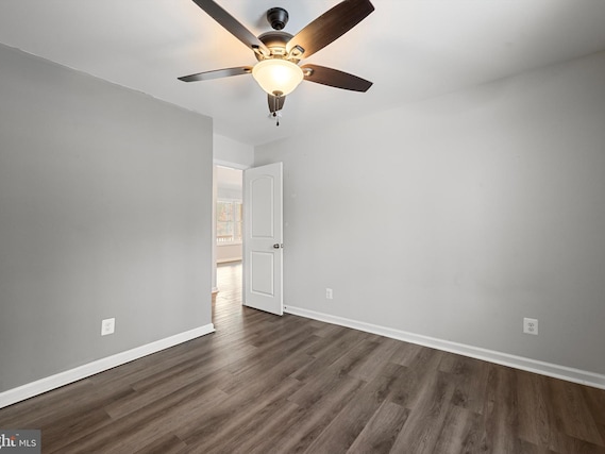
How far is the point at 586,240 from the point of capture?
2.02 m

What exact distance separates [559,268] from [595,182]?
0.69m

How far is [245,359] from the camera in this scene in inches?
99.0

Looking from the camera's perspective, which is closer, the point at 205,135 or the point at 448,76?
the point at 448,76

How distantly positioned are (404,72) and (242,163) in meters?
2.60

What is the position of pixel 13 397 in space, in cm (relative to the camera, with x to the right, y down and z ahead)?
(-202, 119, 194)

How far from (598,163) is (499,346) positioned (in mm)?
1639

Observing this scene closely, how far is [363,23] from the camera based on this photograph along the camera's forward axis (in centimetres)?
171

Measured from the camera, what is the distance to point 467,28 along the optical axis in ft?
5.75

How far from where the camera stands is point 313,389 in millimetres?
2039

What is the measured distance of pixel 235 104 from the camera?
2.87 meters

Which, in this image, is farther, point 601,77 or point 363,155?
point 363,155

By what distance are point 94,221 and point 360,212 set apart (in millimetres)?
2621

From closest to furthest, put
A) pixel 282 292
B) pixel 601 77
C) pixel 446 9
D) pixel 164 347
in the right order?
pixel 446 9, pixel 601 77, pixel 164 347, pixel 282 292

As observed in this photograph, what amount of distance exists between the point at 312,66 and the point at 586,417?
2.77m

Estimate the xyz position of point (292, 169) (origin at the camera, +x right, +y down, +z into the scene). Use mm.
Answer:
(-130, -816, 3861)

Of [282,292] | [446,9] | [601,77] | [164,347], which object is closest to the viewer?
[446,9]

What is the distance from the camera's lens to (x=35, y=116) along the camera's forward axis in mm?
2096

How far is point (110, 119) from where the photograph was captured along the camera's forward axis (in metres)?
2.48

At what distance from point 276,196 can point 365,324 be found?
2.02 meters

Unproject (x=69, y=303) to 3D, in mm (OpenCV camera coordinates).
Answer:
(-1869, 616, 2218)

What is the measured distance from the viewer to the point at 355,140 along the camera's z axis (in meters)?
3.25

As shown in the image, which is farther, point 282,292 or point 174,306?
point 282,292
